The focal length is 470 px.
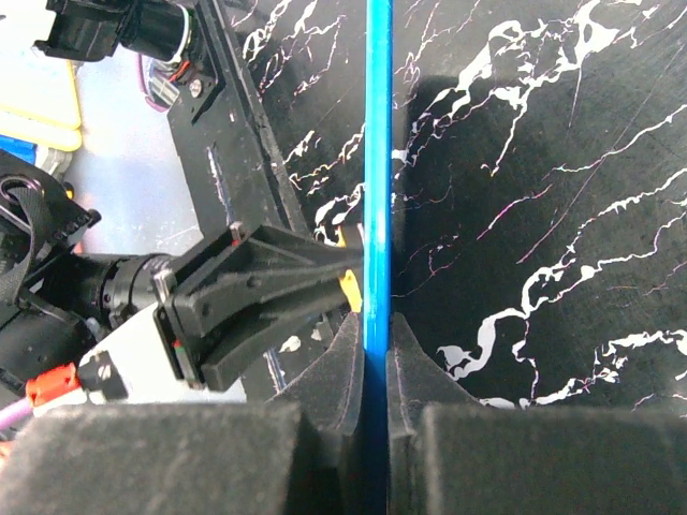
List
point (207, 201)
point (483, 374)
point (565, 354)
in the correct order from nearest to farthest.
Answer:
point (565, 354)
point (483, 374)
point (207, 201)

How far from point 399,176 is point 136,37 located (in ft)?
1.15

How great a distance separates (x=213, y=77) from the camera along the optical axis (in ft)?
1.64

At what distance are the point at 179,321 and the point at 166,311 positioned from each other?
1.1 centimetres

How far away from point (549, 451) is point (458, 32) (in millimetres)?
311

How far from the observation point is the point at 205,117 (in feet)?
1.70

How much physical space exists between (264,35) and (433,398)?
1.447ft

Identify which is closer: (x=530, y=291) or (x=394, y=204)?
(x=530, y=291)

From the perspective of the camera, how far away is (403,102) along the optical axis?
32.3cm

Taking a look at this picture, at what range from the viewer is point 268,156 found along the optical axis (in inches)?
17.20

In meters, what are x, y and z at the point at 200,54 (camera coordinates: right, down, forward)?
(-0.155, -0.222, 0.522)

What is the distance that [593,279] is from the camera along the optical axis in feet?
0.76

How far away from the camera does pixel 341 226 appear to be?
1.185 feet

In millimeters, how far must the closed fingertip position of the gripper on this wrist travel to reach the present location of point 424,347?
168

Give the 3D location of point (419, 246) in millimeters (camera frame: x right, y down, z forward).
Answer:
(52, -8, 311)

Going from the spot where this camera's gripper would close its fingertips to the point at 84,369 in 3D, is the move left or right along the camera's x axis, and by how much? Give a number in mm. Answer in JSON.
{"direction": "left", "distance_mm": 124}

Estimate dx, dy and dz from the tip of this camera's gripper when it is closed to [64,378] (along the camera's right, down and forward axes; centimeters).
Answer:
(-12.9, 3.5, 6.8)

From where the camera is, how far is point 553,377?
0.24 m

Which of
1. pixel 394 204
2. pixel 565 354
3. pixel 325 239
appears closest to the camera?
pixel 565 354

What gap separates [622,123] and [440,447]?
24.5 cm

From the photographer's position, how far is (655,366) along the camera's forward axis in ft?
0.69

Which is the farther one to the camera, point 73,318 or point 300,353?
point 300,353

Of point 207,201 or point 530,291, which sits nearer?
point 530,291

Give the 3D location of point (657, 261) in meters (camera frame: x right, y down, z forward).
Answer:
(0.151, 0.002, 0.210)

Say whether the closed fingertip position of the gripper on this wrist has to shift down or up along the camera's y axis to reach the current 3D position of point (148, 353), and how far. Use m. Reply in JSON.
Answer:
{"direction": "down", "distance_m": 0.031}

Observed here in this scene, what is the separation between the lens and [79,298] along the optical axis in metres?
0.31

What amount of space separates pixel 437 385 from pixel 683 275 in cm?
18.3
